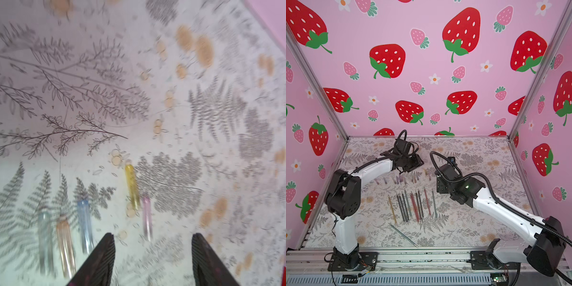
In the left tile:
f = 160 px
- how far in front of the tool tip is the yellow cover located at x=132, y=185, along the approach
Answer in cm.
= 7.8
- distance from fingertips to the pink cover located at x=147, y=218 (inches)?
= 4.0
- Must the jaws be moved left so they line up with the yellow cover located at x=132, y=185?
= Yep
